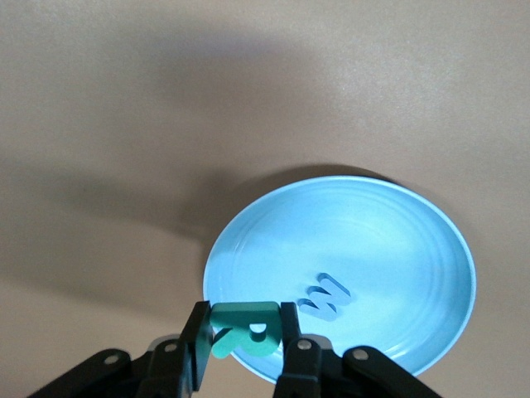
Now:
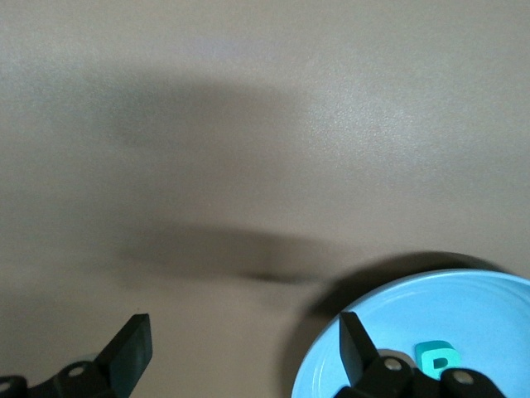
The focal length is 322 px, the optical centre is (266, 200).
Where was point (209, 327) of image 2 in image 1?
[144, 212]
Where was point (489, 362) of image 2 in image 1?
[384, 272]
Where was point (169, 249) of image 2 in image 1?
[110, 137]
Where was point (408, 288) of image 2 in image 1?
[314, 193]
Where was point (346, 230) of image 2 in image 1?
[265, 135]
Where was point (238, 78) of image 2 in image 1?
out of view
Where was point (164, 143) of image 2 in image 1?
[105, 34]
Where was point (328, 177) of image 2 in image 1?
[251, 82]
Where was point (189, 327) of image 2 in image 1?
[127, 210]
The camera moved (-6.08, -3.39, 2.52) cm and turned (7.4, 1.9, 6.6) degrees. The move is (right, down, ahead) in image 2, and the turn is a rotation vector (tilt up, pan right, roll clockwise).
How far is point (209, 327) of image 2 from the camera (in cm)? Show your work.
In image 1: (144, 212)
Lens distortion: small
Without the rotation = (144, 212) rotated by (-7.4, -1.9, -6.6) degrees = (134, 270)
Disparity in x = 134 - 209 = -75 px
Pixels from centre = 134 - 266 = -132 px
Depth = (focal length * move right - pixels from centre * move ahead) / disparity = (322 * (-6.08) - (-132) * 2.52) / (-75) = (-1957.76 - (-332.64)) / (-75) = -1625.12 / (-75) = 21.7 cm
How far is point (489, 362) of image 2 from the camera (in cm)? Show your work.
In image 1: (384, 272)
Lens distortion: small
Without the rotation = (384, 272) rotated by (-7.4, -1.9, -6.6) degrees = (386, 302)
Disparity in x = 386 - 489 = -103 px
Pixels from centre = 386 - 266 = 120 px
Depth = (focal length * move right - pixels from centre * move ahead) / disparity = (322 * (-6.08) - 120 * 2.52) / (-103) = (-1957.76 - 302.4) / (-103) = -2260.16 / (-103) = 21.9 cm
